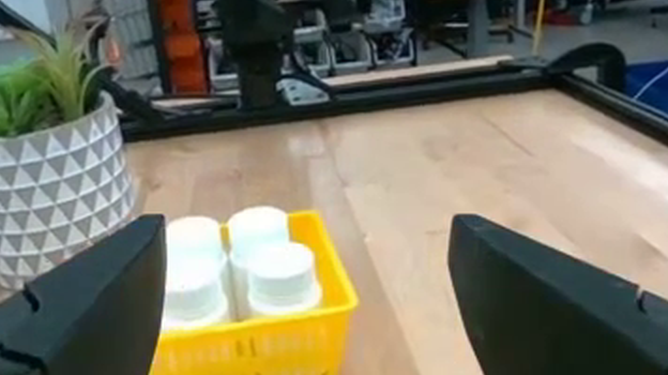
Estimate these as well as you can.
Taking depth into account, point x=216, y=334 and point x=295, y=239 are 10.1 centimetres apart.
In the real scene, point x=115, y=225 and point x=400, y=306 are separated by 22.1 centimetres, point to point.
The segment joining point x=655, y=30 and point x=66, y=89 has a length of 414.1 centimetres.
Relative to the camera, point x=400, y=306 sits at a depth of 39.9 centimetres.
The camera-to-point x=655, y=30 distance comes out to 387.0 centimetres.
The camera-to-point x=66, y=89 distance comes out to 40.8 centimetres.
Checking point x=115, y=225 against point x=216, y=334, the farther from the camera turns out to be point x=115, y=225.
